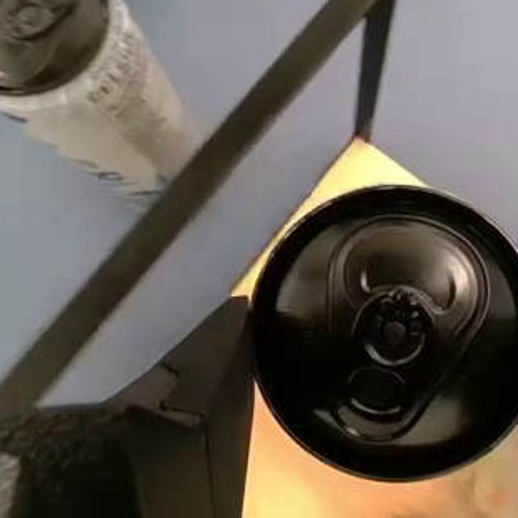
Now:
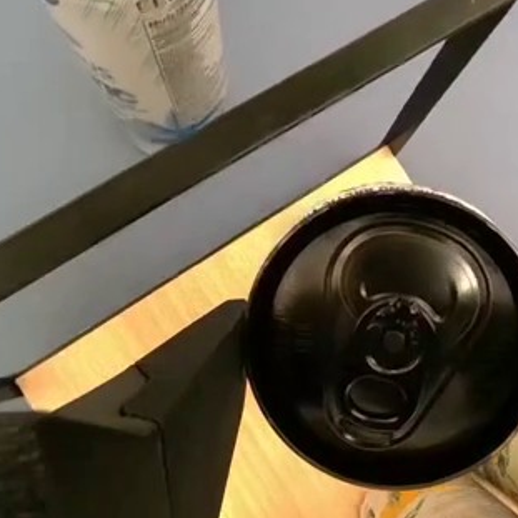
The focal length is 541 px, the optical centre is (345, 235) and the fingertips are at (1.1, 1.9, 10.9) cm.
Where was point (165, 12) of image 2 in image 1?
[116, 95]
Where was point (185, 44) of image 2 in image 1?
[145, 114]
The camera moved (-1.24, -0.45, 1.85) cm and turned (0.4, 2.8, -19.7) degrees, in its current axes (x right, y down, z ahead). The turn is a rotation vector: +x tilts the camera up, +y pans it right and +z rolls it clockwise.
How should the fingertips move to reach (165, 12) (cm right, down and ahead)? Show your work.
Match in image 1: (116, 95)
Lens distortion: small, but there's too little parallax to triangulate reliably
Depth ≈ 16.7 cm
Right of the camera = (x - centre x) * depth / focal length = (165 - 345) * 16.7 / 541 = -5.6 cm
Down from the camera = (y - centre y) * depth / focal length = (12 - 235) * 16.7 / 541 = -6.9 cm
From the fingertips = (right, down, depth) - fingertips = (-5.6, -6.9, 16.7) - (1.1, 1.9, 10.9) = (-6.7, -8.8, 5.8) cm
Between the fingers? no
